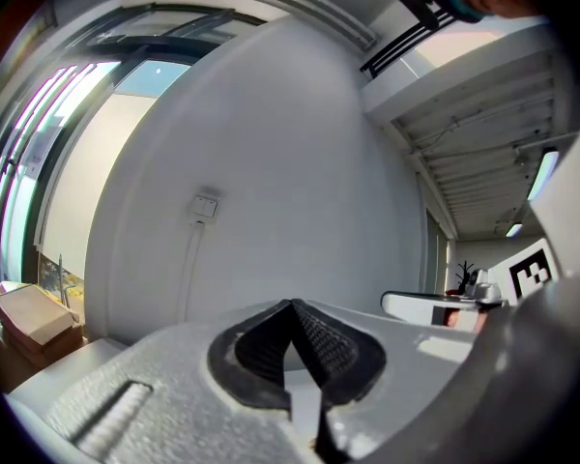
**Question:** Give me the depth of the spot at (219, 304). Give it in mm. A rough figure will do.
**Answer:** 421

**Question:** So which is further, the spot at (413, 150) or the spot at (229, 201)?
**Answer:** spot at (413, 150)

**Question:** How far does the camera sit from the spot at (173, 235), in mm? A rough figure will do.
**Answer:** 384

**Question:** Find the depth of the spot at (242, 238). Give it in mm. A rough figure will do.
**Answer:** 479

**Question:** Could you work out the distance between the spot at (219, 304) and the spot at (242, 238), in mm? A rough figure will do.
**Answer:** 230

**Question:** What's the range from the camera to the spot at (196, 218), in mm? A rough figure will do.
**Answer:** 419

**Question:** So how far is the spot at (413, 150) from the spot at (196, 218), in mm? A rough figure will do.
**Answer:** 1971

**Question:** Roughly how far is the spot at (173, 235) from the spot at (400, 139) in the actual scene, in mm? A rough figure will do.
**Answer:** 1853

